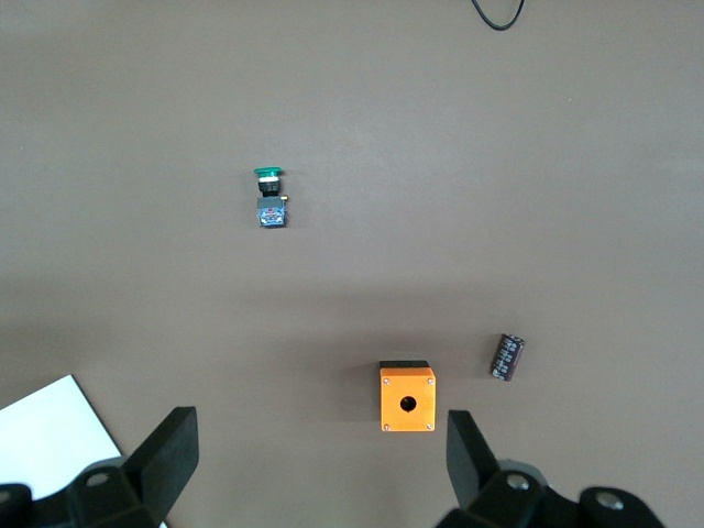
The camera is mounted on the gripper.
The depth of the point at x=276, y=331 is 62.3 centimeters.
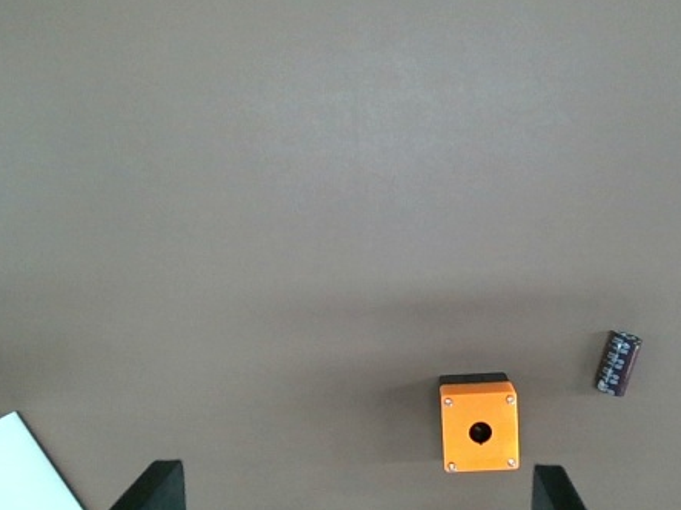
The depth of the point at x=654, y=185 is 56.7 centimeters.
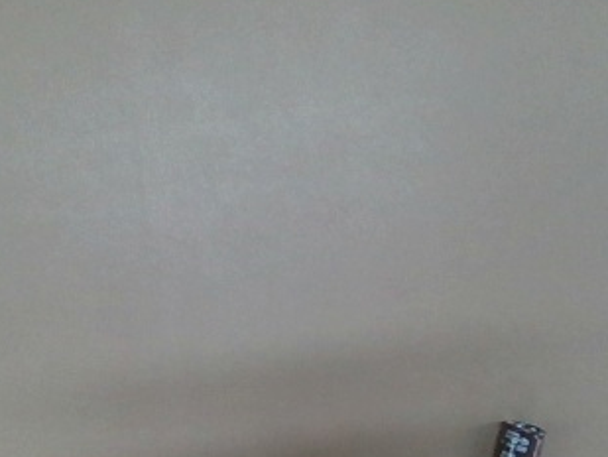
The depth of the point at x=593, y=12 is 59.4 centimeters.
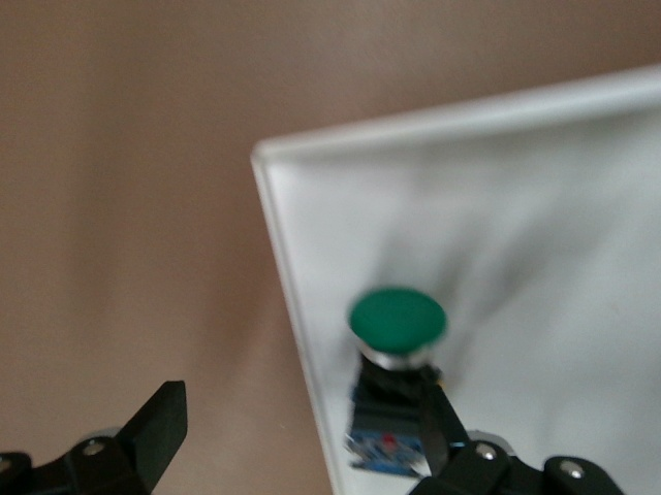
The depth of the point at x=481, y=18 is 17.1 centimeters.
